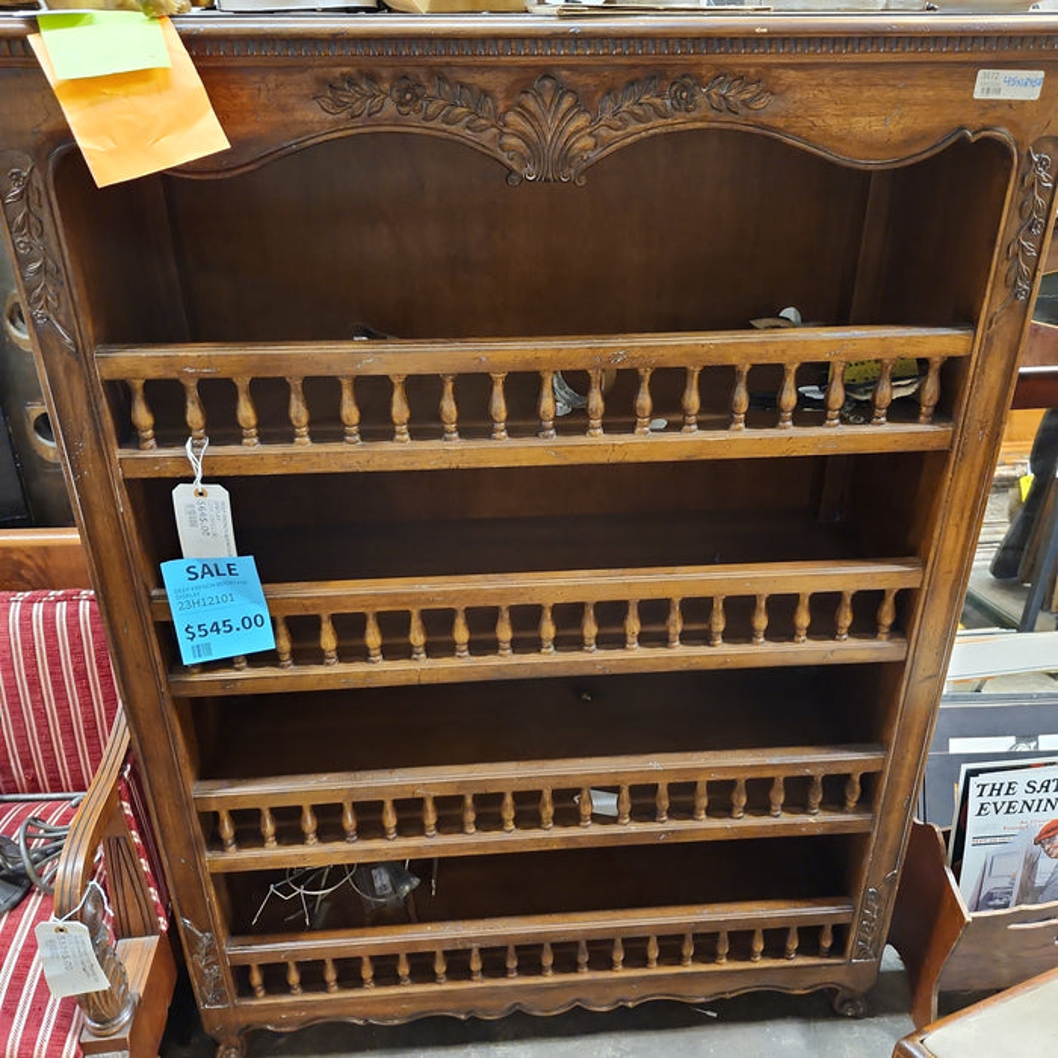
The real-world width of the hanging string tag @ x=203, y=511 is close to 7cm.
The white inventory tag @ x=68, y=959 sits 163cm from the camera.
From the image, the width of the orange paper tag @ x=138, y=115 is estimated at 18cm.
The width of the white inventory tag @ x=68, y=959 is 7cm.
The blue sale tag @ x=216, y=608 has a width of 13cm.
